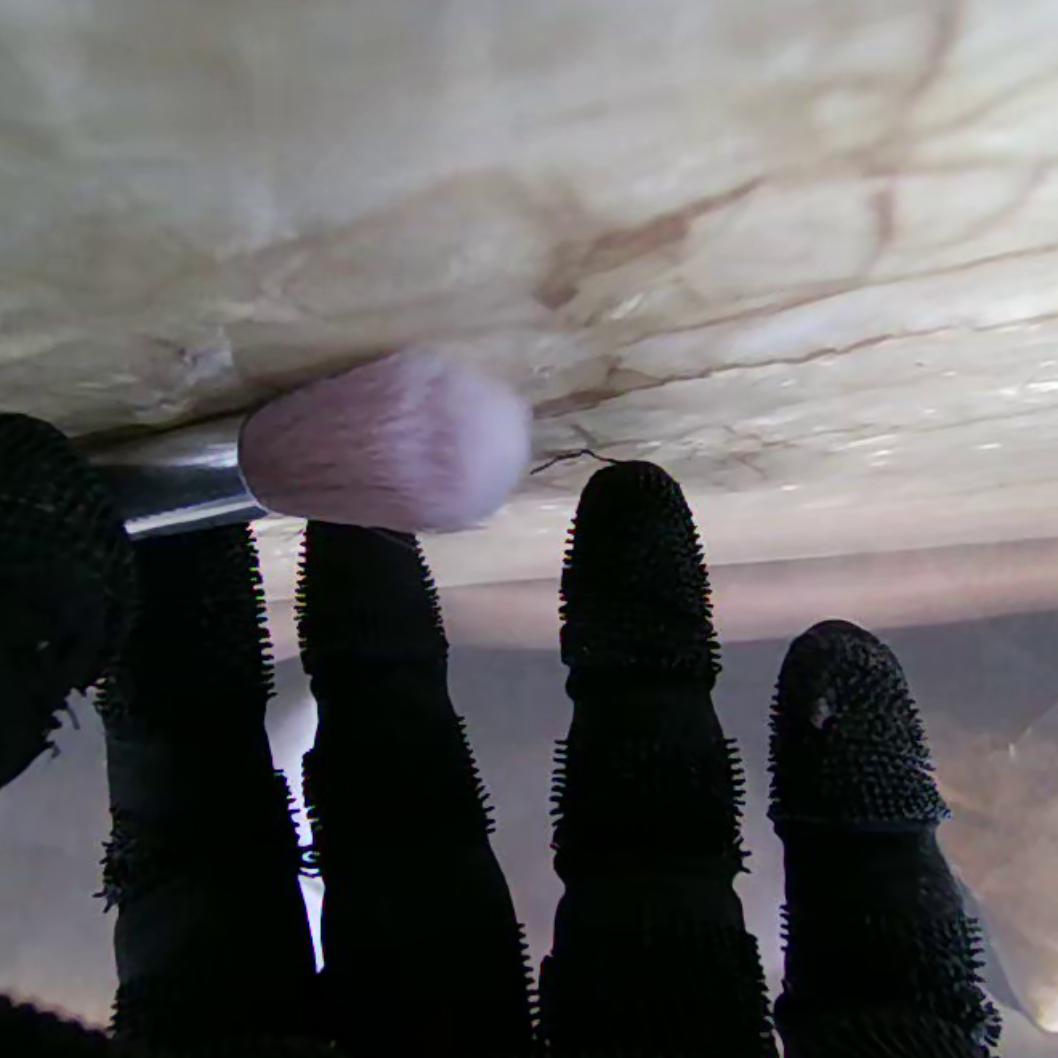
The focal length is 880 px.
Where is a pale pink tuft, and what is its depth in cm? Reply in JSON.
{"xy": [387, 449], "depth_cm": 9.1}
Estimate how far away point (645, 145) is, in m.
0.04
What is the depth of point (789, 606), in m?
0.38
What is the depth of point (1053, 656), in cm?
35.1
